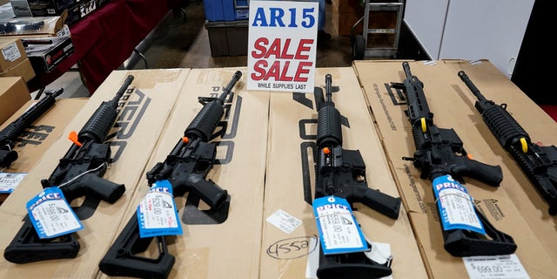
[request] For the log: distance between the cardboard box @ column 48, row 51 and the white price sticker @ column 284, row 221?
[reply] Approximately 121.2 centimetres
[request] If I'm looking through this camera, how far away is the blue price tag @ column 456, row 206?
[reply] Approximately 90.2 centimetres
[request] Tell me the distance from the viewpoint to the ar-15 rifle @ column 454, row 165.
[reply] Approximately 103.7 centimetres
[request] Find how much deeper the cardboard box @ column 48, row 51 is than the spot at pixel column 291, row 225 in this image.
[reply] Approximately 68.2 centimetres
[request] For this image, determine the depth of the white price sticker @ column 284, row 221.
[reply] Approximately 96.6 centimetres
